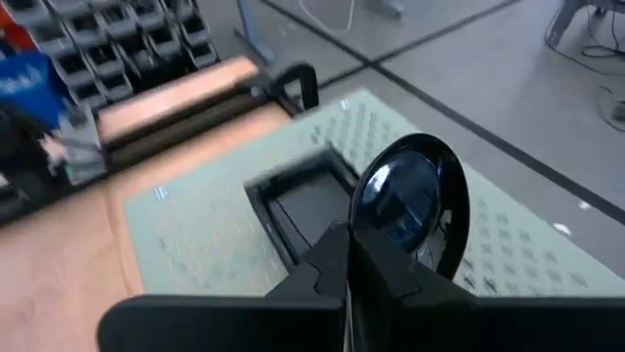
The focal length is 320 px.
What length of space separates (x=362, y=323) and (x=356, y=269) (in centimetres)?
1.4

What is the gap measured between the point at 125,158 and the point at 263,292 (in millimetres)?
382

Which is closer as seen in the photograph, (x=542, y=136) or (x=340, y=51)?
(x=542, y=136)

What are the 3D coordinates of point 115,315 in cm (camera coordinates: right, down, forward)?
(-2.3, 1.6, 3.6)

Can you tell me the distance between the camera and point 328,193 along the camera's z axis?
18.6 centimetres

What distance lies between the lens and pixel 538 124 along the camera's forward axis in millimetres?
1586

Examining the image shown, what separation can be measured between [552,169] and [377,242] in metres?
1.689

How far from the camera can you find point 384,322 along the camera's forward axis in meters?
0.068

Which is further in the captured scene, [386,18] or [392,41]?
[386,18]

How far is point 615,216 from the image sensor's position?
4.043 feet

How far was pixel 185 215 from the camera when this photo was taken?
0.708 ft

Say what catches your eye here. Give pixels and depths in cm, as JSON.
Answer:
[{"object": "teardrop plate", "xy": [410, 201], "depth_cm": 12.5}]

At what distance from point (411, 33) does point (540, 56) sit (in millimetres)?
825

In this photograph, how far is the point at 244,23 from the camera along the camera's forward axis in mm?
2236

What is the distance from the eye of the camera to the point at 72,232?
401 millimetres

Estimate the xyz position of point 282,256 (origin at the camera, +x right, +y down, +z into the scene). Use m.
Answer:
(-0.016, 0.041, 0.163)

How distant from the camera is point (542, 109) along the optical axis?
5.432ft
